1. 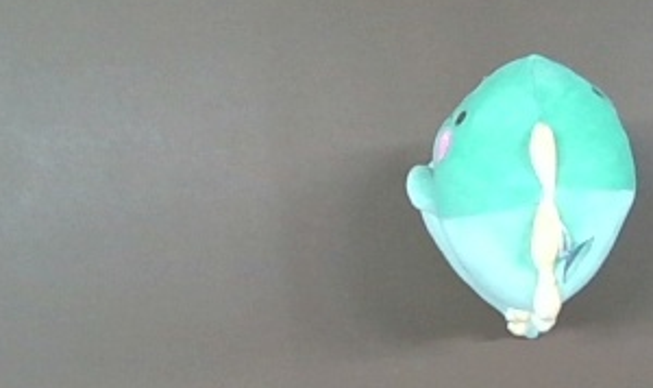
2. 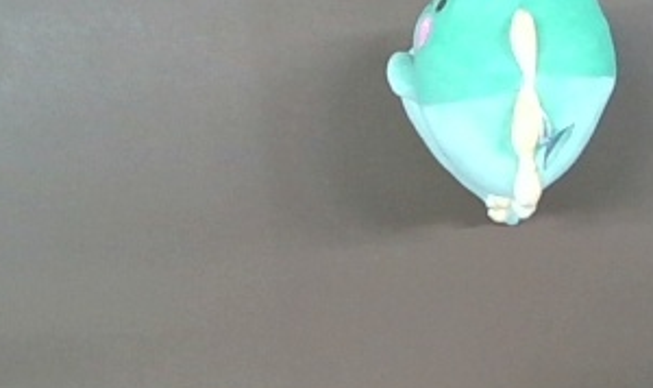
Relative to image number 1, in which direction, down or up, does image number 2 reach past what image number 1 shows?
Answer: down
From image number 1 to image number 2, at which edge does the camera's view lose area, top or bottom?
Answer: top
